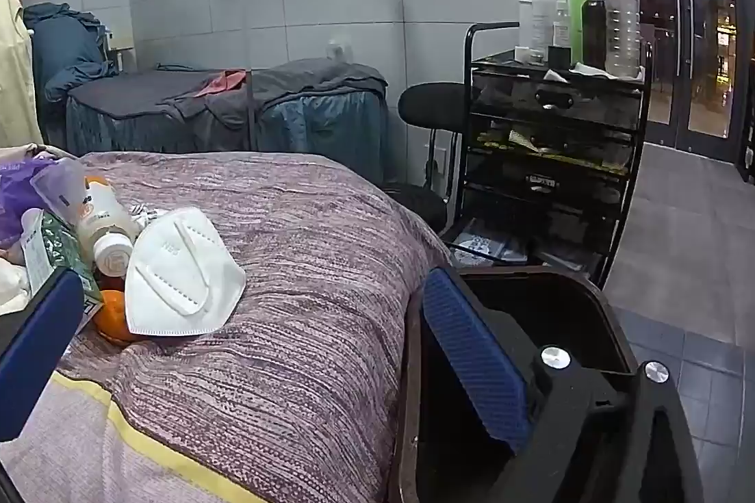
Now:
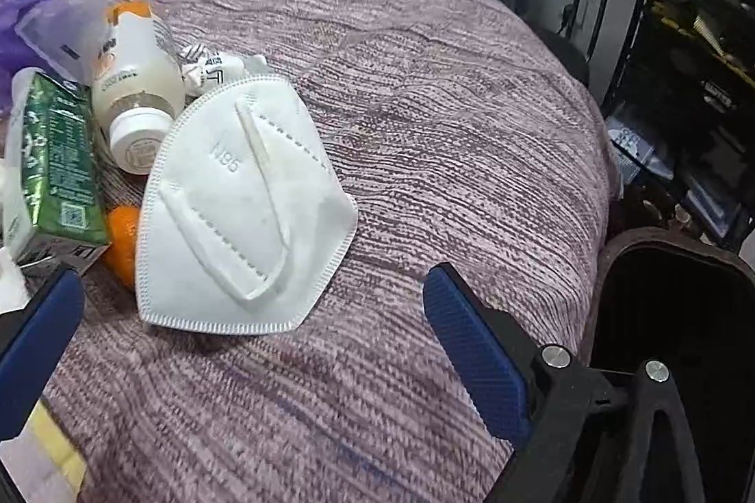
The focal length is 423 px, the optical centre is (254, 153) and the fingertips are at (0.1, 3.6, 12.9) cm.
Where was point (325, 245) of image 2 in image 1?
[229, 289]
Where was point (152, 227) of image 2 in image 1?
[132, 285]
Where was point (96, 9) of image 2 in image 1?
[79, 176]
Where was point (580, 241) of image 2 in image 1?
[381, 269]
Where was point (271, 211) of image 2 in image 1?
[198, 271]
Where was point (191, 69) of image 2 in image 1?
[137, 218]
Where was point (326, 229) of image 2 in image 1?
[229, 281]
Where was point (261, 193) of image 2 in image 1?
[192, 263]
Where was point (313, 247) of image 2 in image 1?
[223, 288]
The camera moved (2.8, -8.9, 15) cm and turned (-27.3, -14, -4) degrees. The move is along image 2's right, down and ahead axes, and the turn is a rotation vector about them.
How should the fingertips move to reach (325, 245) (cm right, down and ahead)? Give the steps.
Same point in image 1: (229, 289)
Lens distortion: small
With the camera's turn undone = (229, 289) rotated by (27.3, 14, 4) degrees = (332, 84)
Parallax in y = 84 − 245 = -161 px
Pixels from centre = 84 − 153 = -69 px
Depth = (focal length × move down − pixels from centre × move ahead) / parallax = (423 × (-8.9) − (-69) × 15) / (-161) = (-3764.7 − (-1035)) / (-161) = -2729.7 / (-161) = 17.0 cm
Right of the camera = (x − centre x) × depth / focal length = (325 − 254) × 17.0 / 423 = 2.9 cm
Down from the camera = (y − centre y) × depth / focal length = (245 − 153) × 17.0 / 423 = 3.7 cm
From the fingertips = (right, down, depth) − fingertips = (2.9, 3.7, 17.0) − (0.1, 3.6, 12.9) = (2.8, 0.1, 4.1) cm
If I closed now, would that point be between the fingertips? no
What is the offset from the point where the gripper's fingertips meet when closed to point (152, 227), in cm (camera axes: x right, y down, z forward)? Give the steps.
Same point in image 1: (132, 285)
Lens distortion: small
With the camera's turn undone = (132, 285) rotated by (27.3, 14, 4) degrees = (241, 72)
Parallax in y = 72 − 227 = -155 px
Pixels from centre = 72 − 153 = -81 px
Depth = (focal length × move down − pixels from centre × move ahead) / parallax = (423 × (-8.9) − (-81) × 15) / (-155) = (-3764.7 − (-1215)) / (-155) = -2549.7 / (-155) = 16.4 cm
Right of the camera ≈ -4.1 cm
Down from the camera ≈ 3.0 cm
From the fingertips = (right, down, depth) − fingertips = (-4.1, 3.0, 16.4) − (0.1, 3.6, 12.9) = (-4.2, -0.6, 3.5) cm
If I closed now, would that point be between the fingertips? no
